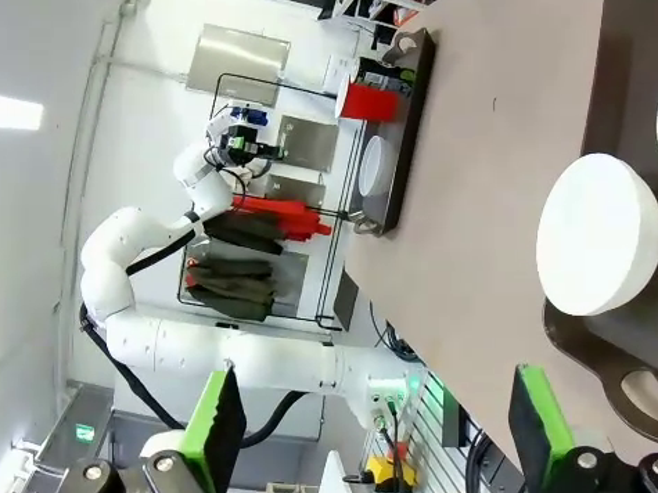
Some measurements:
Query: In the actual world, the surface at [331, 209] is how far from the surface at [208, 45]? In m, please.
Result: 1.78 meters.
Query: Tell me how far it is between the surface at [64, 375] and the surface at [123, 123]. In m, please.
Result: 2.37 meters.
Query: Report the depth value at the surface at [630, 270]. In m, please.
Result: 0.26 meters.
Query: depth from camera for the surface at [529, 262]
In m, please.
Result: 0.46 meters.
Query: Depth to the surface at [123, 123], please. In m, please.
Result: 4.03 meters.
